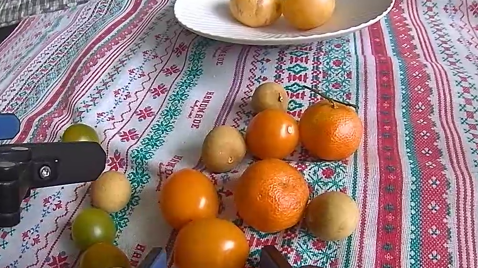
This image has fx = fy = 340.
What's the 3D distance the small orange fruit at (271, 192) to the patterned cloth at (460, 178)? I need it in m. It comes to 0.116 meters.
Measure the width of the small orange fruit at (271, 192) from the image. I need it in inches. Probably around 1.4 inches.
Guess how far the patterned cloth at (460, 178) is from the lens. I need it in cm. About 15.7 centimeters from the camera.
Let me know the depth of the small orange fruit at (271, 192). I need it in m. Its depth is about 0.161 meters.
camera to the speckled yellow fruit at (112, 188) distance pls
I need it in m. The depth is 0.199 meters.
